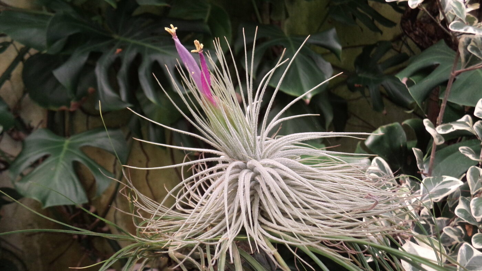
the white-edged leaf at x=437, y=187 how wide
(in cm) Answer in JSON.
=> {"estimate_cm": 1.8}
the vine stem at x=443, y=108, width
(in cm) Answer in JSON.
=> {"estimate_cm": 0.3}
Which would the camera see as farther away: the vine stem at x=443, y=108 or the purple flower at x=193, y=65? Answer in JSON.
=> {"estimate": "vine stem"}
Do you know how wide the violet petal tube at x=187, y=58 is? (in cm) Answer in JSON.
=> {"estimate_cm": 0.6}
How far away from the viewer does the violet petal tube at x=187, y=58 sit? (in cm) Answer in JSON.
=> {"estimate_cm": 27.1}
